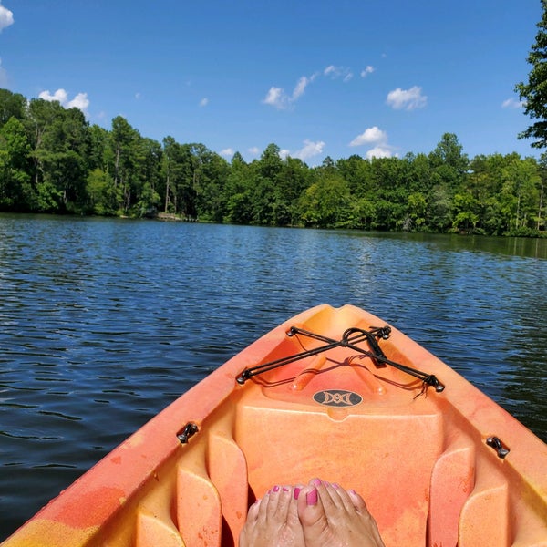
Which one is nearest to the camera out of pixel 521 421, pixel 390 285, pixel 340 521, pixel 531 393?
pixel 340 521

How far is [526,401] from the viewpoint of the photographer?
5758mm

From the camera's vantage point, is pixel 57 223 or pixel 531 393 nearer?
pixel 531 393

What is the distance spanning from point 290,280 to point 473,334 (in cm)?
745

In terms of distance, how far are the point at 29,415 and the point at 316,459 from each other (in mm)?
3122

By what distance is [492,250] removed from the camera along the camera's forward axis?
119ft

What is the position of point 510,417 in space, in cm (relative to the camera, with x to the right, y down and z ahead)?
(129, 79, 268)

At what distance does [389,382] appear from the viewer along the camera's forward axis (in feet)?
12.7

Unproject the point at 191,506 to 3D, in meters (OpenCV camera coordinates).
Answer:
(-0.37, 1.05, 2.22)

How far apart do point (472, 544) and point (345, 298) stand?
10.7 meters

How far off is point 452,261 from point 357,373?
2284 cm

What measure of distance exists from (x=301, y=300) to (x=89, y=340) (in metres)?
5.82

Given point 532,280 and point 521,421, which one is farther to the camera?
point 532,280

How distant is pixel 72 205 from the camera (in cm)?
7000

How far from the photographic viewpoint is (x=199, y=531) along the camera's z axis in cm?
222

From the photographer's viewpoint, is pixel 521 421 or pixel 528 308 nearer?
pixel 521 421

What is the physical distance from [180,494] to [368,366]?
2395 millimetres

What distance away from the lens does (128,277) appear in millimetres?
13820

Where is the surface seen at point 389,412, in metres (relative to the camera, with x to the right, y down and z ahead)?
(0.71, 0.85, 3.03)

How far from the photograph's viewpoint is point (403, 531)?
2.66 m

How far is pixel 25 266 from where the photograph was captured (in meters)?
14.2

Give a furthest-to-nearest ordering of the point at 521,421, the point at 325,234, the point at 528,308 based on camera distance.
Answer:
1. the point at 325,234
2. the point at 528,308
3. the point at 521,421

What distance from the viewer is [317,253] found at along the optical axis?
2775 centimetres
